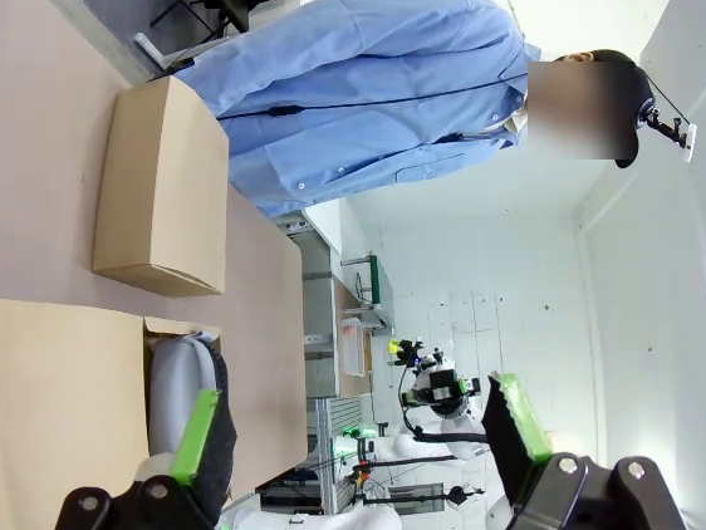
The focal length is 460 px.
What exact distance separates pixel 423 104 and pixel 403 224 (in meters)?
3.112

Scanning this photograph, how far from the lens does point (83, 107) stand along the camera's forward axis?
44.8cm

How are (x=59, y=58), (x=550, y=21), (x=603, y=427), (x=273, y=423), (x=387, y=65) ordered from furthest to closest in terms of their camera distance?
1. (x=603, y=427)
2. (x=550, y=21)
3. (x=273, y=423)
4. (x=387, y=65)
5. (x=59, y=58)

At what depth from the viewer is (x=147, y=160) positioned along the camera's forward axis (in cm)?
46.4

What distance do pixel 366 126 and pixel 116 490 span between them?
653 millimetres

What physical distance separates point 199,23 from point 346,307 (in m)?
1.763

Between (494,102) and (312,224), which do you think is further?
(312,224)

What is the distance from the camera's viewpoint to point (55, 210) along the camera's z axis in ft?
1.331

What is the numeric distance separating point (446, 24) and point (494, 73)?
0.129 meters

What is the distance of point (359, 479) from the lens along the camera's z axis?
232.4 centimetres

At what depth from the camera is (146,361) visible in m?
0.473

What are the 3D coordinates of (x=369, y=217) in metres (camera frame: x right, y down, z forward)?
(0.145, -0.400, 3.849)

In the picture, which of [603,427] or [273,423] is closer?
[273,423]

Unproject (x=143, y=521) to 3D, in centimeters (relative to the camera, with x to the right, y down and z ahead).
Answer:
(-4.7, 5.8, 8.4)

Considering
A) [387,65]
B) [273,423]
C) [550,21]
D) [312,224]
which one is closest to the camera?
[387,65]

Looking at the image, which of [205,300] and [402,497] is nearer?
[205,300]

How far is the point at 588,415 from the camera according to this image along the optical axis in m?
3.148

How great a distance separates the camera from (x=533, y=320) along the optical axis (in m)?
3.412

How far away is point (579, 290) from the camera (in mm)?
3436

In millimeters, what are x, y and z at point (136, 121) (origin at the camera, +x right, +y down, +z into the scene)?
(-256, -173, 482)

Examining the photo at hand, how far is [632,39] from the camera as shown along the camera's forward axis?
210.5 cm

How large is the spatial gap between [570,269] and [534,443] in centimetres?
383.9

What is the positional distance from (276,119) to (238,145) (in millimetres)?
92
